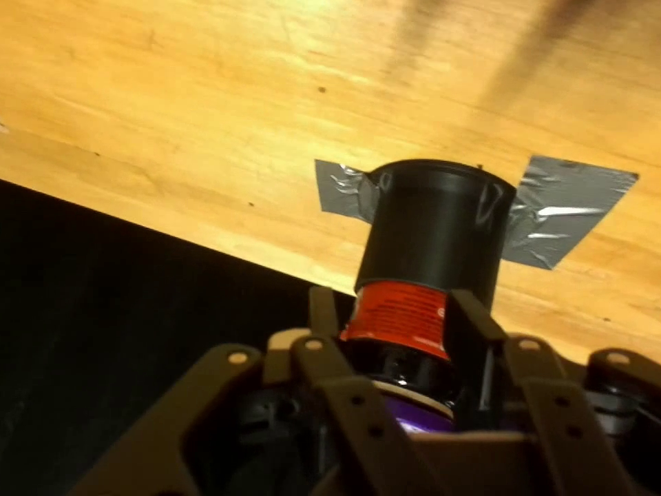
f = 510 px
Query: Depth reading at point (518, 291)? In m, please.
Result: 0.416 metres.
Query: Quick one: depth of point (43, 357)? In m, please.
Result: 0.719 metres.
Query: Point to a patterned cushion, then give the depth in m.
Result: This image doesn't seem to have a patterned cushion in it.
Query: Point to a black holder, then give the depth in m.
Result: (434, 233), 0.282 metres
